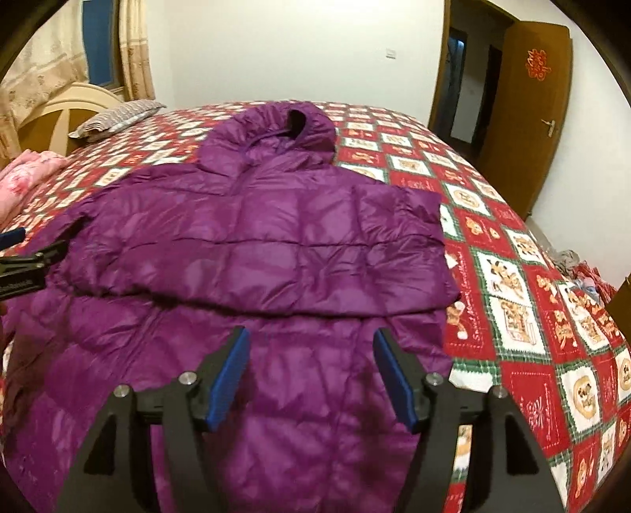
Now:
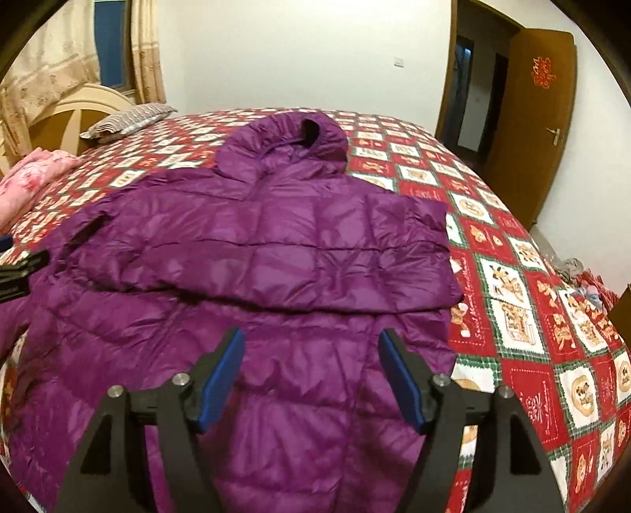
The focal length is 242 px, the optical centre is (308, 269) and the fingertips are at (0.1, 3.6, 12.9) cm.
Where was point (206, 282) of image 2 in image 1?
[180, 285]
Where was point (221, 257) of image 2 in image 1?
[196, 257]
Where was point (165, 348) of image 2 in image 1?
[140, 355]
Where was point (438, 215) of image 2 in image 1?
[432, 206]
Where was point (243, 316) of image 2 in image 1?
[219, 321]
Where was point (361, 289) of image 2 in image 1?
[347, 290]
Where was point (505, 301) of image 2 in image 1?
[504, 298]
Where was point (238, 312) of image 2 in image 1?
[213, 317]
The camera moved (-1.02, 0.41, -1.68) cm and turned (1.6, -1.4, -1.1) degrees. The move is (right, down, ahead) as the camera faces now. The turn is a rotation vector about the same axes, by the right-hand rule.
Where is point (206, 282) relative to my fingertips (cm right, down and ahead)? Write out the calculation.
Match in image 1: (180, 285)
Lens distortion: too large to triangulate
Depth by eye ~ 18.5 cm
Right of the camera ~ -8.3 cm
Down from the camera ~ 1.1 cm
From the fingertips = (right, down, depth) - fingertips = (-8.3, 1.1, 18.5) - (0.1, 3.6, 12.9) = (-8.4, -2.5, 5.6) cm
Between the fingers? no
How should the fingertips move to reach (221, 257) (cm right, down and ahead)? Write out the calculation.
Match in image 1: (196, 257)
Lens distortion: too large to triangulate
Depth by eye ~ 20.3 cm
Right of the camera ~ -7.7 cm
Down from the camera ~ -1.0 cm
From the fingertips = (right, down, depth) - fingertips = (-7.7, -1.0, 20.3) - (0.1, 3.6, 12.9) = (-7.8, -4.6, 7.4) cm
Between the fingers? no
